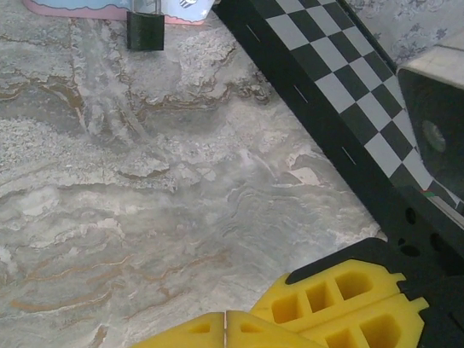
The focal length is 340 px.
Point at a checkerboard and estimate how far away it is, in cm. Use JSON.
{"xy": [317, 30], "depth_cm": 37.0}
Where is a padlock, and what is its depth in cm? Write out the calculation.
Pixel: (144, 26)
Endpoints: (127, 25), (164, 25)
Size in the image = 164 - 127 = 37 px
True size ≈ 3.1 cm
Depth = focal length · true size / size in the image = 340 · 3.1 / 37 = 28.5 cm
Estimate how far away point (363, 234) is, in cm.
33.9
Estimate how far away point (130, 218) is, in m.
0.228
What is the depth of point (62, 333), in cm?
18.4
